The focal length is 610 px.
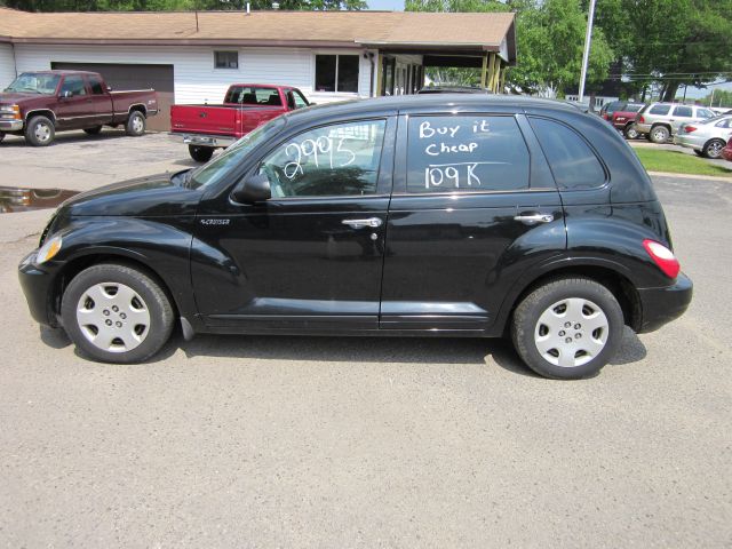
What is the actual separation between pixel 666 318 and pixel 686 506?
155 cm

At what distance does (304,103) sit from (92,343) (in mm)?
12923

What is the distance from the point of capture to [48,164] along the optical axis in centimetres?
1398

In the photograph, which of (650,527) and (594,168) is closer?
(650,527)

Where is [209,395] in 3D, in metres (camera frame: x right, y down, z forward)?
(-0.97, 0.75, 3.83)

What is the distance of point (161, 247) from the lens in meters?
3.99

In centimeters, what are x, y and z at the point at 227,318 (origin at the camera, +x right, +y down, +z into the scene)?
(-93, 30, 412)

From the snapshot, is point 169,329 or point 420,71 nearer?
point 169,329

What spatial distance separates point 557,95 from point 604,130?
41.7 meters

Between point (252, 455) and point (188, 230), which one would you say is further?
point (188, 230)

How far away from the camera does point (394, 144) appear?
4.00m

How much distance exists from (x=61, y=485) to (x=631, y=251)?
3531 mm

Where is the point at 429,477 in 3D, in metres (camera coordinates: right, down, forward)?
(0.32, 1.02, 3.09)

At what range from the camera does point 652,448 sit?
3375mm

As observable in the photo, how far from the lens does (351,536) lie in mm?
2670

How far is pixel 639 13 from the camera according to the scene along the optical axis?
67125 millimetres

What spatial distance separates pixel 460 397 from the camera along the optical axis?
12.7ft

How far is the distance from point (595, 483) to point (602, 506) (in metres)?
0.18

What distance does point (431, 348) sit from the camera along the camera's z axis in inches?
182

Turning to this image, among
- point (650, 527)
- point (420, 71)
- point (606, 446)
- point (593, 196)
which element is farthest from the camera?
point (420, 71)

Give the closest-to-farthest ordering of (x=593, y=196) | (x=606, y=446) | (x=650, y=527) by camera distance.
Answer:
(x=650, y=527) → (x=606, y=446) → (x=593, y=196)

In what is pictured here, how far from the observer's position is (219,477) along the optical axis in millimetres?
3041

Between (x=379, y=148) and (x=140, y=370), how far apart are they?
2.19 meters
